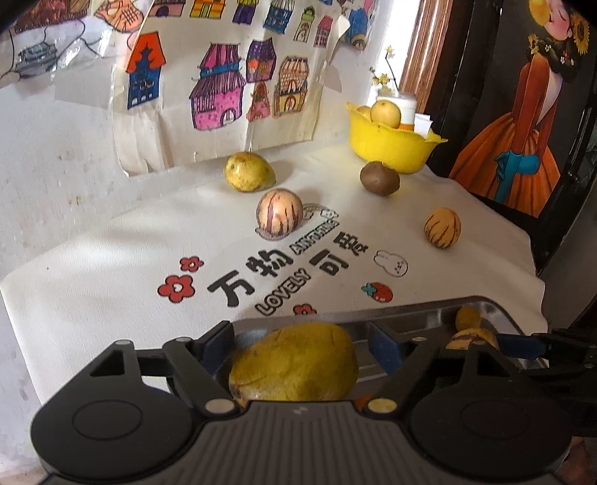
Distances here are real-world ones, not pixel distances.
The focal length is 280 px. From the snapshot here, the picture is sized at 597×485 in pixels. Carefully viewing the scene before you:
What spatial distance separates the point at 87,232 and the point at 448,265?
0.418 m

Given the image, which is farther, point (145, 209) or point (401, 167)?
point (401, 167)

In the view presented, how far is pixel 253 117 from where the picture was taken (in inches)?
13.53

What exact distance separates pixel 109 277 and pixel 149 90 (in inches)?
7.43

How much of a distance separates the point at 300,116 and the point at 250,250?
293mm

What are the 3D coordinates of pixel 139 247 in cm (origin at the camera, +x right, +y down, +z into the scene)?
(-15.4, -1.1, 23.1)

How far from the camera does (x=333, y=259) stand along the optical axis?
0.278m

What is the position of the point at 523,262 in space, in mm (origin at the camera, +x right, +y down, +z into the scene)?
(392, 6, 370)

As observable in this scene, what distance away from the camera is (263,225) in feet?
0.908

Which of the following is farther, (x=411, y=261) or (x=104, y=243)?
(x=411, y=261)

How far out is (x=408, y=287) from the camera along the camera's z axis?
26.7 centimetres

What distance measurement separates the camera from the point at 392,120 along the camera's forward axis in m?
0.415

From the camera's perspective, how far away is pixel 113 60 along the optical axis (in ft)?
0.527

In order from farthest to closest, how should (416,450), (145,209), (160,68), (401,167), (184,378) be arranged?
(401,167)
(145,209)
(160,68)
(184,378)
(416,450)

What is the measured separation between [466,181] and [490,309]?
766mm

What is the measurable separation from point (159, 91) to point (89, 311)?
0.224 m

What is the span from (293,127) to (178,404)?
457 millimetres

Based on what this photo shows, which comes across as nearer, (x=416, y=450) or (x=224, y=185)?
(x=416, y=450)

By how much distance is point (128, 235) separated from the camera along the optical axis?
0.240 metres

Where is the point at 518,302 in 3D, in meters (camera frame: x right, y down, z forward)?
(0.290, 0.058, 0.281)

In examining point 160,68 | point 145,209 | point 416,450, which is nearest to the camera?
point 416,450

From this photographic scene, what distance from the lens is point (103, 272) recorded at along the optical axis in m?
0.200

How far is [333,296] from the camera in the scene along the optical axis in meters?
0.240
